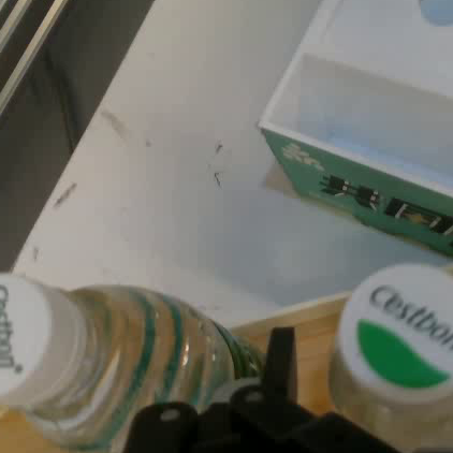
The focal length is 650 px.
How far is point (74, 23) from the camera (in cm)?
64.7
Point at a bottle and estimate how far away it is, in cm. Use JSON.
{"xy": [83, 356], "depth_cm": 17.1}
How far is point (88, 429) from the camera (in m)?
0.187
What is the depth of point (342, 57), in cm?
29.6
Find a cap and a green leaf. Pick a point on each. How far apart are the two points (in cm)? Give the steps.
Cap: at (30, 329), depth ≈ 15.8 cm
Green leaf: at (390, 356), depth ≈ 13.8 cm
Gap in the image plane ≈ 8.5 cm
Depth gap = 15.8 - 13.8 = 2.0 cm
Distance = √(gap in the image plane² + depth gap²) = √(8.5² + 2.0²) = 8.7 cm
